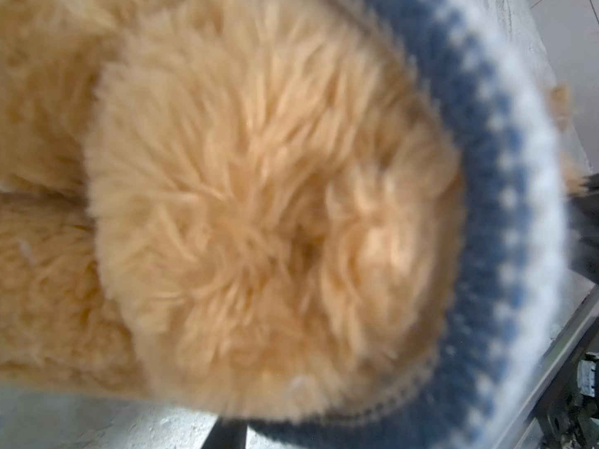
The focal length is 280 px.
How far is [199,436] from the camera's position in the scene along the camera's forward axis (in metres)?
0.137

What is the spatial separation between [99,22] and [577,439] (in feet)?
1.476

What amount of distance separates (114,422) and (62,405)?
0.024 metres

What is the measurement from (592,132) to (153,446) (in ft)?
2.353

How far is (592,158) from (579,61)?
0.487 feet

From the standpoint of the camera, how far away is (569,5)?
497 mm

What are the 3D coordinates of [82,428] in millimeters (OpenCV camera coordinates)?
(-101, 88, 114)

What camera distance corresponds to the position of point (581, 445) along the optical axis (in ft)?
0.913

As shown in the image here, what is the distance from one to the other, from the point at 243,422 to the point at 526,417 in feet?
1.082

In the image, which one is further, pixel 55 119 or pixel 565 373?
pixel 565 373

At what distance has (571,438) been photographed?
0.277m

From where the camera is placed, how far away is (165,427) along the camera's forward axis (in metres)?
0.130

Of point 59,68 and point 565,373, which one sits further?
point 565,373

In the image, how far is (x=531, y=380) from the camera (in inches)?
11.36

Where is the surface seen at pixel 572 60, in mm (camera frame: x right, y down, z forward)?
(444, -249, 506)

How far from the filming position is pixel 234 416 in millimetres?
45

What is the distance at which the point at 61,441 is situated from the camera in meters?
0.110

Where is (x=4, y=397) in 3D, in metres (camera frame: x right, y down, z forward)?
(-0.127, 0.069, 0.104)

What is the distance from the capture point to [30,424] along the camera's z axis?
4.19 inches

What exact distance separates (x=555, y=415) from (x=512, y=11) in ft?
1.626
